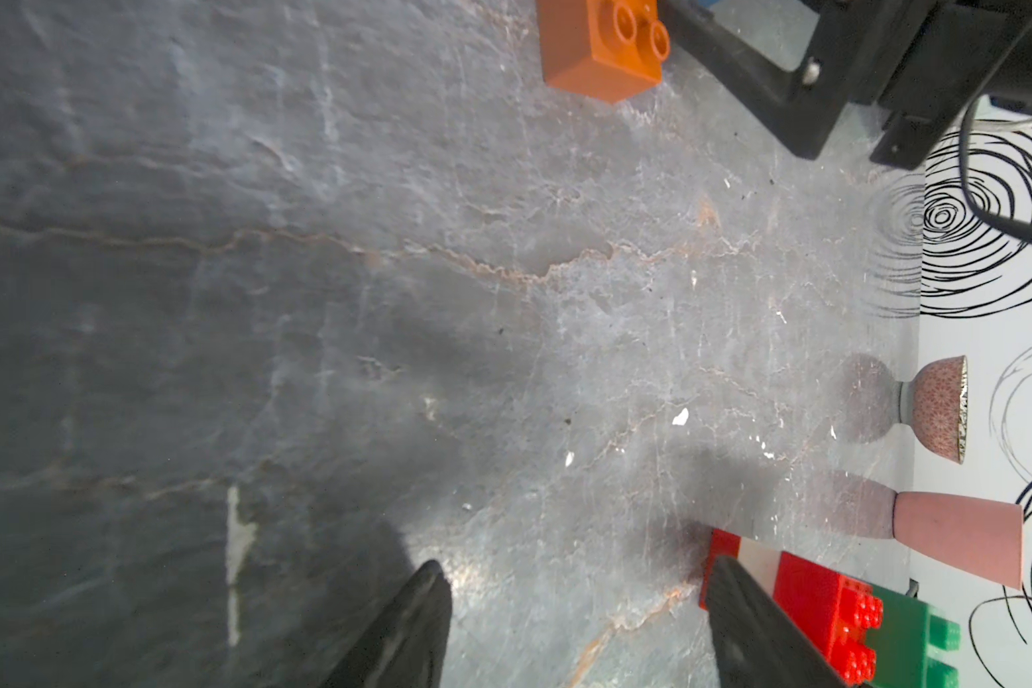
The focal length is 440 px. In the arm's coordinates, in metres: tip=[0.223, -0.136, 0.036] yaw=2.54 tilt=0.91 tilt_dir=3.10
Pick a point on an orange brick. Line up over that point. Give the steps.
Orange brick: at (605, 38)
Going straight down, the gripper lands at: (493, 527)
Error right in the image: about 0.023 m
Error up in the image: about 0.118 m
Image right, in the arm's axes = (cos(yaw), sin(yaw)) = (cos(2.54), sin(2.54)) = (-0.824, 0.566)
Image up, in the arm's axes = (-sin(yaw), cos(yaw)) = (-0.566, -0.824)
Move = error right * image right + error up * image up = 0.023 * (-0.824, 0.566) + 0.118 * (-0.566, -0.824) = (-0.086, -0.084) m
Target = tip + move = (0.223, -0.136) + (-0.086, -0.084) = (0.137, -0.220) m
Distance to move = sqrt((-0.086)^2 + (-0.084)^2) = 0.120 m
Lined up before the move (within 0.02 m)? 0.120 >= 0.02, so no
